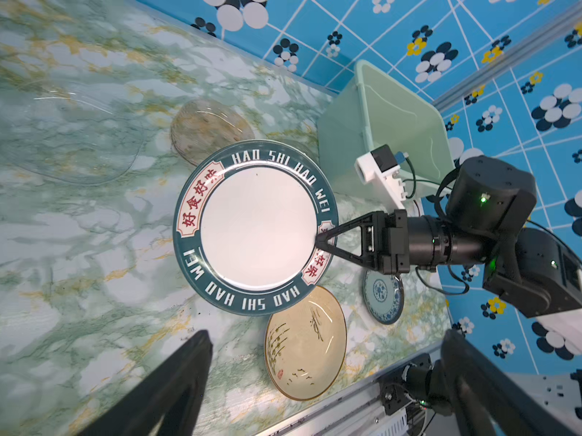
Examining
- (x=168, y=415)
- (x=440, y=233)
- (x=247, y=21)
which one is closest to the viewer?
(x=168, y=415)

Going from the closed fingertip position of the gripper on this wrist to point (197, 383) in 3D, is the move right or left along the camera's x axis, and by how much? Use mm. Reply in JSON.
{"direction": "left", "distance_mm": 45}

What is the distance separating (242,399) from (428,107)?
0.756 m

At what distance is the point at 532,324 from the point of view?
61.2cm

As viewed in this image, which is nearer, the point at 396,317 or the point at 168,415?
the point at 168,415

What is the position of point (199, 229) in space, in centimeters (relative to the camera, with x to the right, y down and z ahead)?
(-9.0, 1.0, 26.4)

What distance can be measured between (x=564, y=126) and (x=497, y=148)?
0.519ft

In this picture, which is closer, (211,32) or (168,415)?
(168,415)

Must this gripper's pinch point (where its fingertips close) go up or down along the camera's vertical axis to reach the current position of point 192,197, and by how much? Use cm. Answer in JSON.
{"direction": "up", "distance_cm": 6.6}

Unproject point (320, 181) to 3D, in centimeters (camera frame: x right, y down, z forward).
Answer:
(4.0, -4.5, 30.6)

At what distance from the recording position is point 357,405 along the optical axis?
0.517 metres

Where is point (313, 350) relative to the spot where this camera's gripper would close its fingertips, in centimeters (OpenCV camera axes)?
(3.6, 19.8, 39.7)

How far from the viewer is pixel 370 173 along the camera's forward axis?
0.293 metres

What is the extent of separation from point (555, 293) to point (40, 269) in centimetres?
57.8

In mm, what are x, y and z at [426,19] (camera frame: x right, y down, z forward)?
(344, -472, 557)

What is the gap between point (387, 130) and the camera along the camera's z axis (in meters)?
0.696

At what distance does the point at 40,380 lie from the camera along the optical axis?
32.4cm

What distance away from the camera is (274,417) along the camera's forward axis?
435 millimetres

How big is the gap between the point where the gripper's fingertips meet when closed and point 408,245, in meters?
0.201

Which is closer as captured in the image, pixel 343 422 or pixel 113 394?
pixel 113 394

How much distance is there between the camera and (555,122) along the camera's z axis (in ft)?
1.879

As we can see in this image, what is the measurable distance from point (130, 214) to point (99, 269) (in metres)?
0.079

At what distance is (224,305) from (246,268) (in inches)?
1.57

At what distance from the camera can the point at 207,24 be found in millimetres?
541

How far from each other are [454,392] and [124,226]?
436 mm

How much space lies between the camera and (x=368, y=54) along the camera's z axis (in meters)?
0.644

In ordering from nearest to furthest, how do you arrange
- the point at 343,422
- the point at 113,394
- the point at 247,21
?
the point at 113,394 → the point at 343,422 → the point at 247,21
